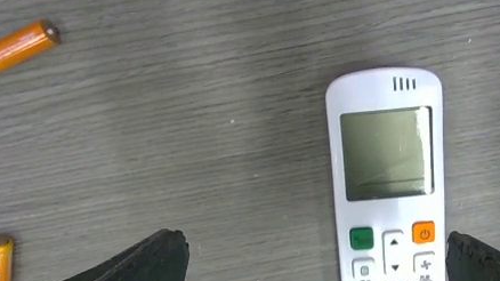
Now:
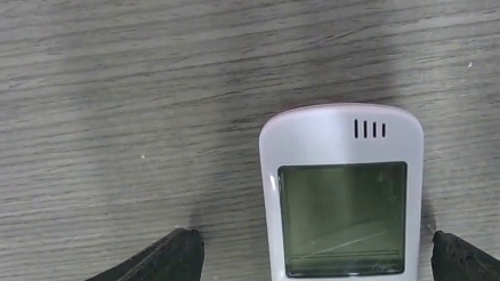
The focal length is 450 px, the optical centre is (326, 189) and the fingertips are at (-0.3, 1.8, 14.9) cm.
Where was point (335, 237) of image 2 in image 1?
[382, 166]
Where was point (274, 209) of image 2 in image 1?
[337, 147]
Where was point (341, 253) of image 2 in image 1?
[387, 179]
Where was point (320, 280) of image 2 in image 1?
[372, 201]
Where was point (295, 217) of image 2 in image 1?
[352, 153]
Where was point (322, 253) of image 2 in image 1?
[373, 179]
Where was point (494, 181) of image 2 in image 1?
[494, 127]
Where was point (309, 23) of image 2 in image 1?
[354, 16]
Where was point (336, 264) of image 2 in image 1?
[383, 188]
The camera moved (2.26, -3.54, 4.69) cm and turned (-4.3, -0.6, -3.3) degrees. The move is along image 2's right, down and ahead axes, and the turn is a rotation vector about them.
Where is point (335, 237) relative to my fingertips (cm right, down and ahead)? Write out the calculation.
Same point in image 1: (382, 166)
Lens distortion: small
With the camera's turn undone = (382, 166) rotated by (4.3, 0.6, 3.3) degrees = (389, 135)
Parallax in y = 135 - 237 = -102 px
Pixels from centre = 135 - 189 = -54 px
Depth = (focal length · move down - pixels from centre · move ahead) / parallax = (450 · (-3.54) - (-54) · 4.69) / (-102) = (-1593 - (-253.26)) / (-102) = -1339.74 / (-102) = 13.1 cm
Right of the camera = (x - centre x) · depth / focal length = (335 - 326) · 13.1 / 450 = 0.3 cm
Down from the camera = (y - centre y) · depth / focal length = (237 - 189) · 13.1 / 450 = 1.4 cm
From the fingertips = (right, down, depth) - fingertips = (0.3, 1.4, 13.1) - (-0.3, 1.8, 14.9) = (0.6, -0.4, -1.8) cm
Would the fingertips close on that exact spot? maybe
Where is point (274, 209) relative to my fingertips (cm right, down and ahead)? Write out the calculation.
Same point in image 1: (337, 147)
Lens distortion: small
With the camera's turn undone = (337, 147) rotated by (4.3, 0.6, 3.3) degrees = (345, 113)
Parallax in y = 113 - 209 = -96 px
Pixels from centre = 113 - 189 = -76 px
Depth = (focal length · move down - pixels from centre · move ahead) / parallax = (450 · (-3.54) - (-76) · 4.69) / (-96) = (-1593 - (-356.44)) / (-96) = -1236.56 / (-96) = 12.9 cm
Right of the camera = (x - centre x) · depth / focal length = (274 - 326) · 12.9 / 450 = -1.5 cm
Down from the camera = (y - centre y) · depth / focal length = (209 - 189) · 12.9 / 450 = 0.6 cm
From the fingertips = (right, down, depth) - fingertips = (-1.5, 0.6, 12.9) - (-0.3, 1.8, 14.9) = (-1.2, -1.2, -2.0) cm
Would the fingertips close on that exact spot? no
